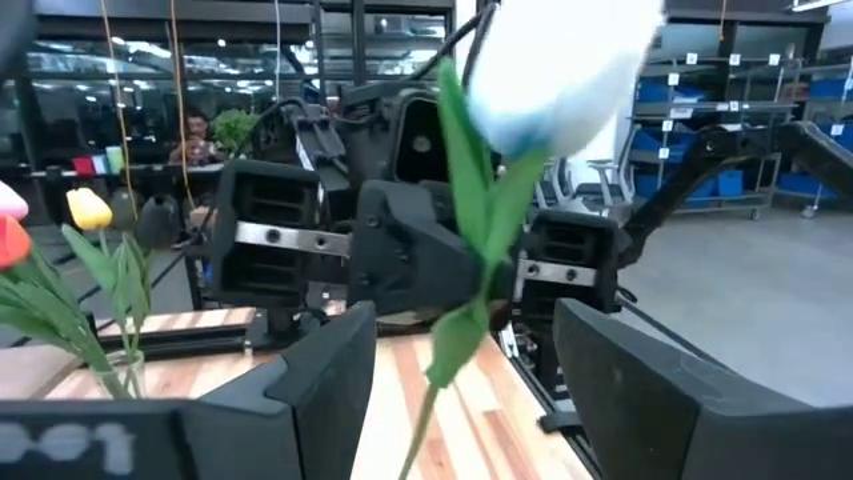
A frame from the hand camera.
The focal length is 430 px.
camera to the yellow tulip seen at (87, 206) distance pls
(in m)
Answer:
0.462 metres.
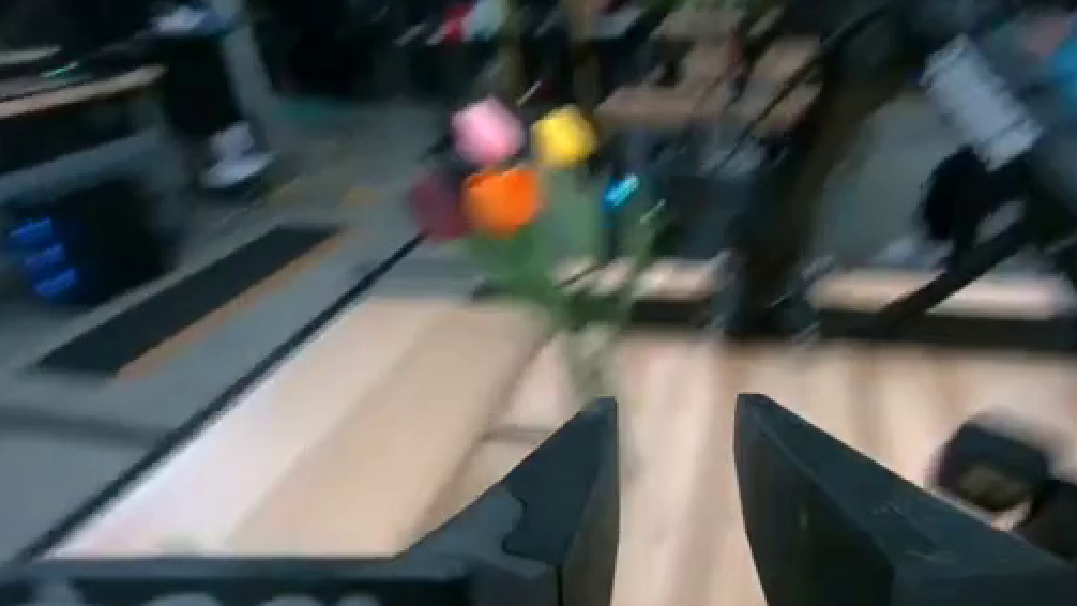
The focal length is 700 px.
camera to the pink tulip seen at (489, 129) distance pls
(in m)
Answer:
0.501 metres.
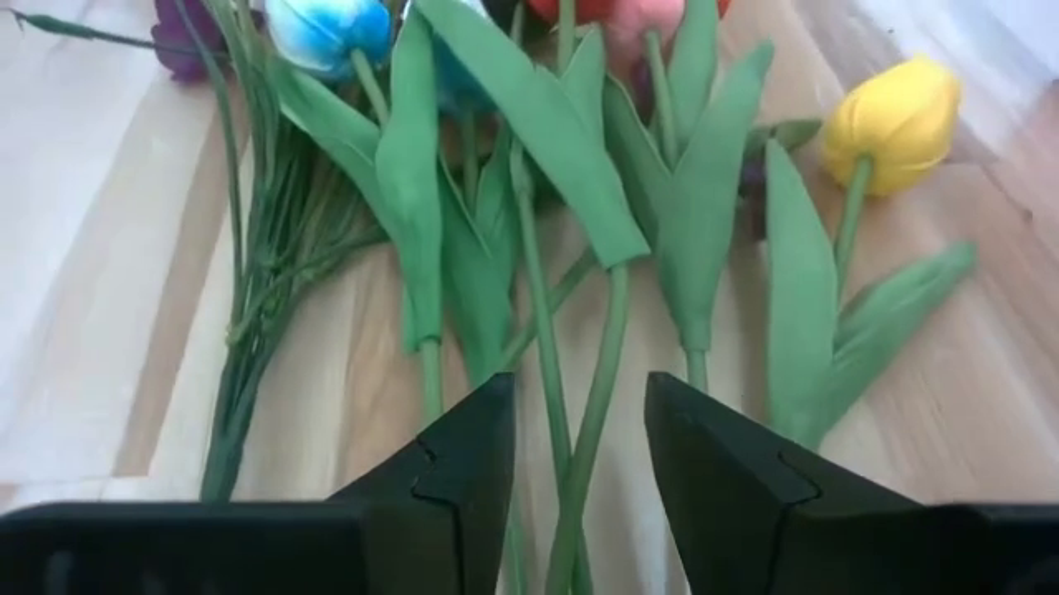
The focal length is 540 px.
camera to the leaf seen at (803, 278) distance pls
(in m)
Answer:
0.137 metres.
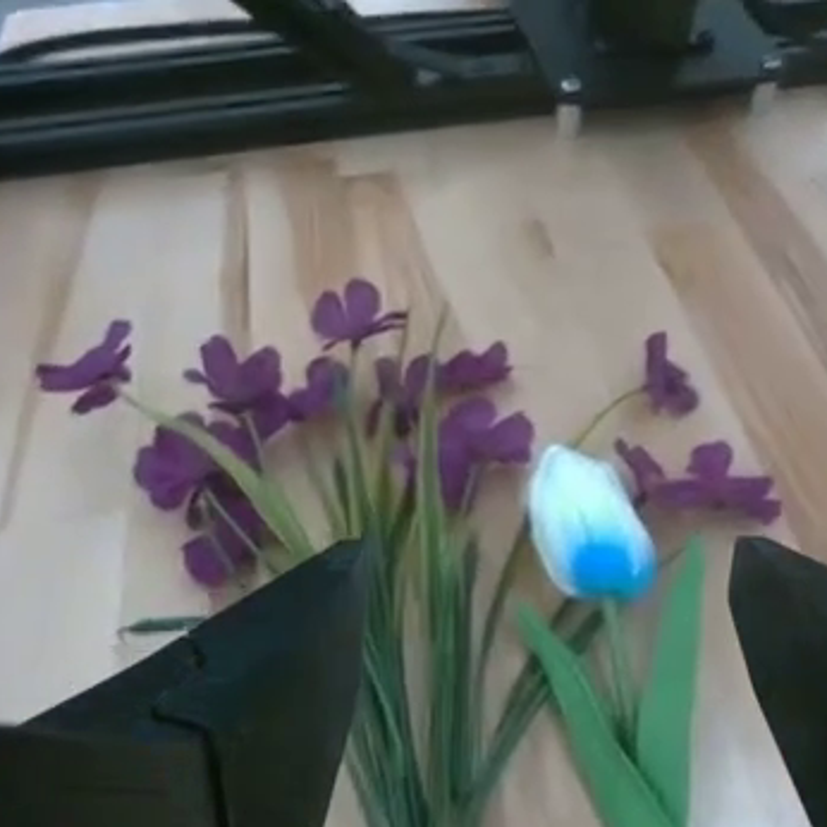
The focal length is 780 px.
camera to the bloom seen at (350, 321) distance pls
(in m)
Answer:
0.315 metres.
